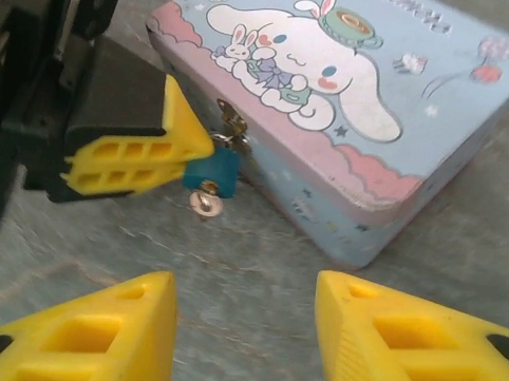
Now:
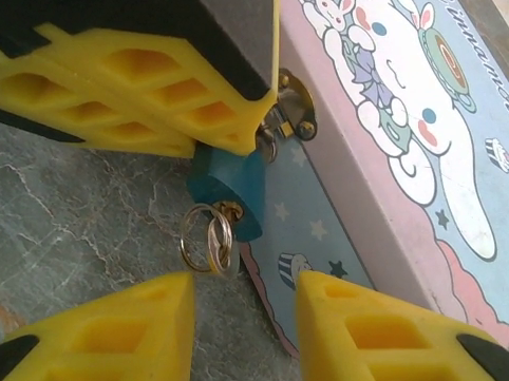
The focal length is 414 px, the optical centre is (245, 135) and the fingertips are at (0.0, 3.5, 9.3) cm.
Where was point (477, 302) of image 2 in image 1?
[376, 171]
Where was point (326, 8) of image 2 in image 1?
[234, 51]
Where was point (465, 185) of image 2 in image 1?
[367, 101]
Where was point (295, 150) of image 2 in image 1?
[250, 137]
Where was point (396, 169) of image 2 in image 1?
[296, 118]
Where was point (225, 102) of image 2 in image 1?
[155, 142]
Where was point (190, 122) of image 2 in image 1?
[159, 157]
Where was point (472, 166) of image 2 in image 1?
[376, 85]
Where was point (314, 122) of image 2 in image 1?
[241, 118]
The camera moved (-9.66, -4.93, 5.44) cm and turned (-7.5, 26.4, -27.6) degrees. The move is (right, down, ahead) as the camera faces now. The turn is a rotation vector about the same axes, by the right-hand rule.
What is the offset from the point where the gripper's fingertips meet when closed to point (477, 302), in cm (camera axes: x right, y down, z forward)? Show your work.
Same point in image 1: (376, 171)
Lens distortion: small
Corrected for the turn = (376, 171) rotated by (7.5, -26.4, 27.6) degrees = (170, 127)
Shift in x = 170 - 477 = -307 px
Pixels from centre = 170 - 245 = -75 px
Depth = (focal length * move right - pixels from centre * move ahead) / shift = (414 * (-9.66) - (-75) * 5.44) / (-307) = (-3999.24 - (-408)) / (-307) = -3591.24 / (-307) = 11.7 cm
Right of the camera ≈ 6.7 cm
Down from the camera ≈ 4.8 cm
From the fingertips = (right, down, depth) - fingertips = (6.7, 4.8, 11.7) - (0.0, 3.5, 9.3) = (6.7, 1.3, 2.4) cm
Between the fingers? no
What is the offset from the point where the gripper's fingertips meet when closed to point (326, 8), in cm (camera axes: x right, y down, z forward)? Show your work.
Same point in image 1: (234, 51)
Lens distortion: small
Corrected for the turn = (234, 51) rotated by (7.5, -26.4, 27.6) degrees = (93, -63)
Shift in x = 93 - 326 = -233 px
Pixels from centre = 93 - 245 = -152 px
Depth = (focal length * move right - pixels from centre * move ahead) / shift = (414 * (-9.66) - (-152) * 5.44) / (-233) = (-3999.24 - (-826.88)) / (-233) = -3172.36 / (-233) = 13.6 cm
Right of the camera = (x - centre x) * depth / focal length = (326 - 245) * 13.6 / 414 = 2.7 cm
Down from the camera = (y - centre y) * depth / focal length = (8 - 135) * 13.6 / 414 = -4.2 cm
From the fingertips = (right, down, depth) - fingertips = (2.7, -4.2, 13.6) - (0.0, 3.5, 9.3) = (2.7, -7.7, 4.3) cm
Between the fingers? no
